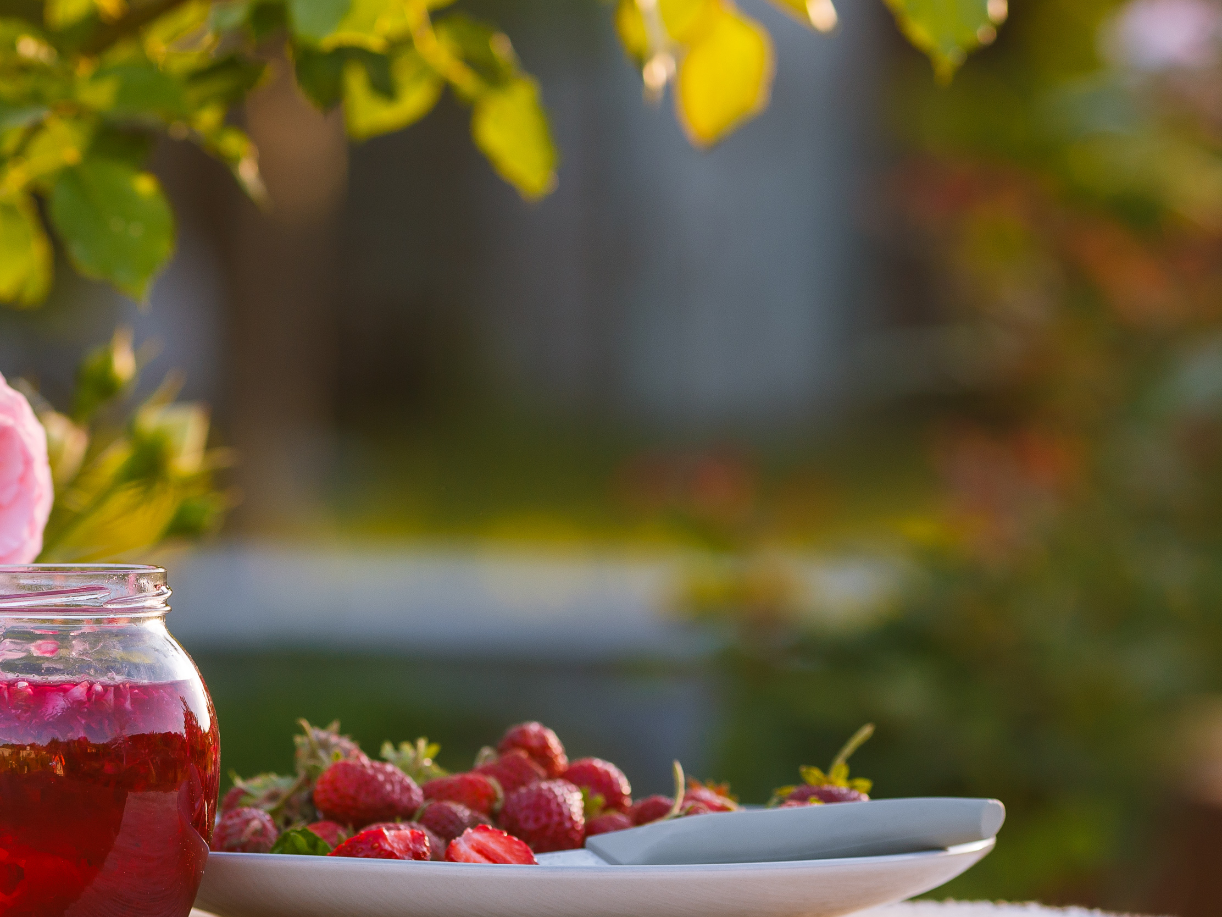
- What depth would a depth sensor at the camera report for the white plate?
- Approximately 111.1 centimeters
